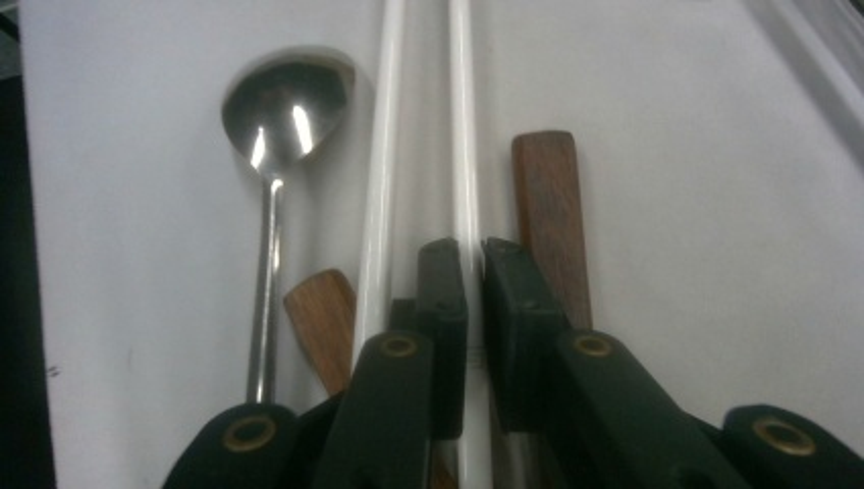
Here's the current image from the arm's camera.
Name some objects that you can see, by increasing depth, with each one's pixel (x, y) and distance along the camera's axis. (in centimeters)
1. brown wooden handle utensil: [320, 308]; 10.4 cm
2. brown wooden handle utensil: [545, 164]; 11.2 cm
3. metal spoon: [278, 117]; 11.7 cm

